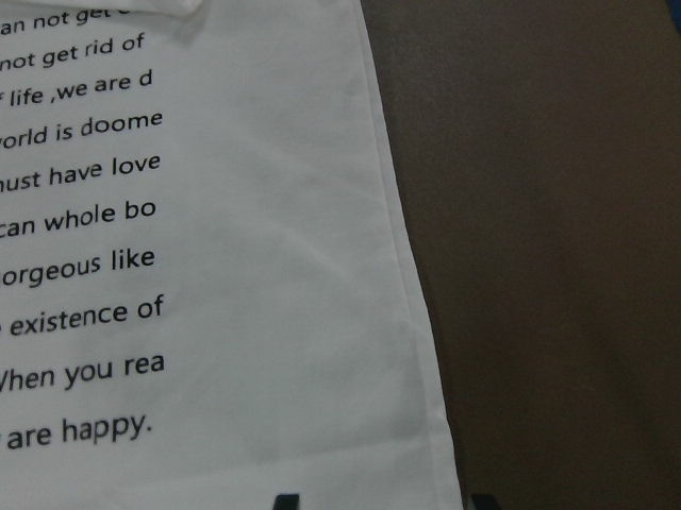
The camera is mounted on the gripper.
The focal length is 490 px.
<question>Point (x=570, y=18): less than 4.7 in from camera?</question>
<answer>No</answer>
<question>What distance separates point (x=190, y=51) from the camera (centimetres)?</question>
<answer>Close to 23.4 cm.</answer>
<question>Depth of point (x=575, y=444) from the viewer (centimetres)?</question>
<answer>Maybe 17.8 cm.</answer>
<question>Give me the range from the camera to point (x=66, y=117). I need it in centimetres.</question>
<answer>Roughly 23.1 cm.</answer>
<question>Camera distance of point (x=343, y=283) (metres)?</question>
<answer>Close to 0.200 m.</answer>
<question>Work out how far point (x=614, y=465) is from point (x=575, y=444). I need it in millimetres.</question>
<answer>15 mm or so.</answer>
